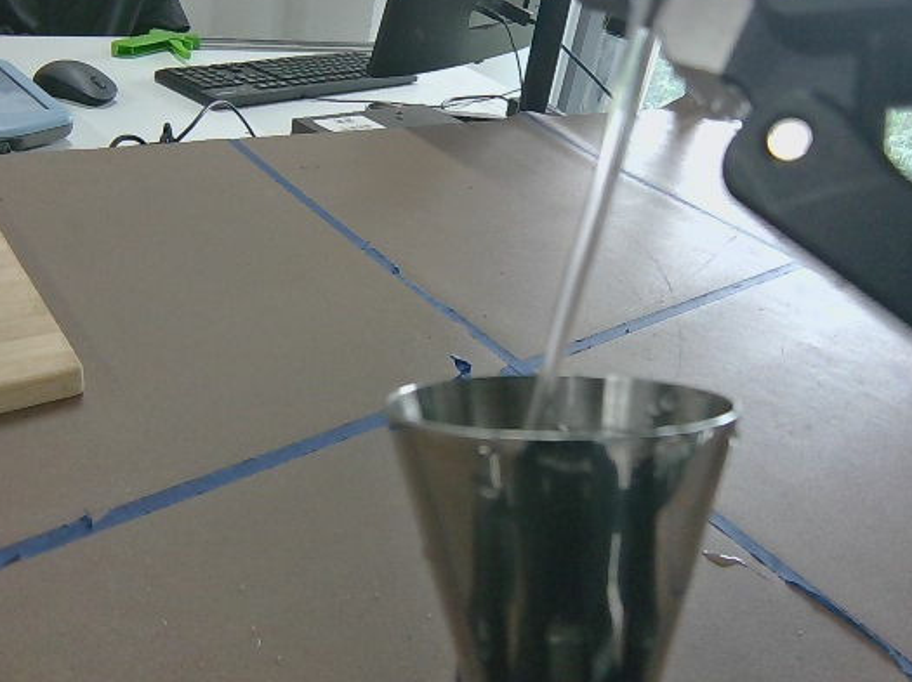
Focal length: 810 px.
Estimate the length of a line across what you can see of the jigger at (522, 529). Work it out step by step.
Real span ≈ 6.7 cm
Edges: (421, 529), (702, 529)
Apparent span = 702 - 421 = 281 px
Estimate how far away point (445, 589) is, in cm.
19.0
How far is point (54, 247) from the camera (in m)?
0.530
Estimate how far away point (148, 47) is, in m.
1.273
